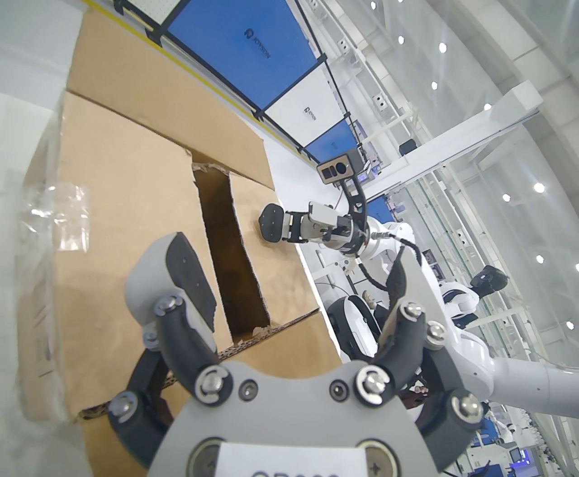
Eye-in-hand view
Query: Pick the nearer of the spot at pixel [134, 55] and the spot at pixel [300, 24].
Result: The spot at pixel [134, 55]
Query: between the spot at pixel [308, 28] and the spot at pixel [324, 111] which is further from camera
Result: The spot at pixel [324, 111]
Query: Tell me: the spot at pixel [362, 314] or the spot at pixel [95, 450], which is nearer the camera?
Result: The spot at pixel [95, 450]
Query: I need the actual distance from the spot at pixel [362, 314] to the spot at pixel [308, 28], not the on-screen one. Roughly is fine.
Result: ~3.0 m
